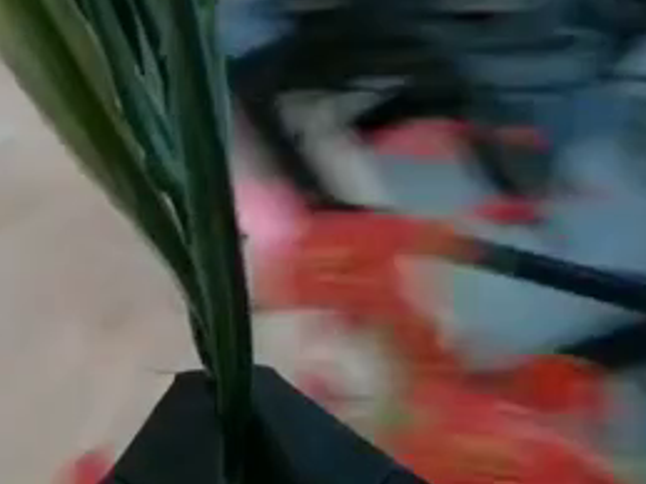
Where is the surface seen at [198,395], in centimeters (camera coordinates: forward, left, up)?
(9.4, 1.5, -1.8)

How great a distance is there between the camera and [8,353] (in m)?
0.423

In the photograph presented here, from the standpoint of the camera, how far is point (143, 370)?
0.505m

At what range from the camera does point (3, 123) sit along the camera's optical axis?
0.494m

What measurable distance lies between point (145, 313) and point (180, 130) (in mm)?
450

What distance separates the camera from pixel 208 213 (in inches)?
3.90

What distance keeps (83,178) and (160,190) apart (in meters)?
0.462

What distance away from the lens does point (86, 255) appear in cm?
50.6

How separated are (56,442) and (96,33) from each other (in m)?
0.379

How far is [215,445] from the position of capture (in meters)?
0.080

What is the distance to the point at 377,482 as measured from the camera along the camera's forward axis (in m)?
0.074

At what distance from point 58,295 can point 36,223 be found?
1.93 inches

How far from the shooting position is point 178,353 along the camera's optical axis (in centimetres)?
54.0

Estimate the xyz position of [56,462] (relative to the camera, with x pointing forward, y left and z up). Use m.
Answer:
(0.419, 0.144, -0.121)

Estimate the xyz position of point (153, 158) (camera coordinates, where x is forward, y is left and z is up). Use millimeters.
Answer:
(98, 21, 10)

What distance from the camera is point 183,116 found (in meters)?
0.096
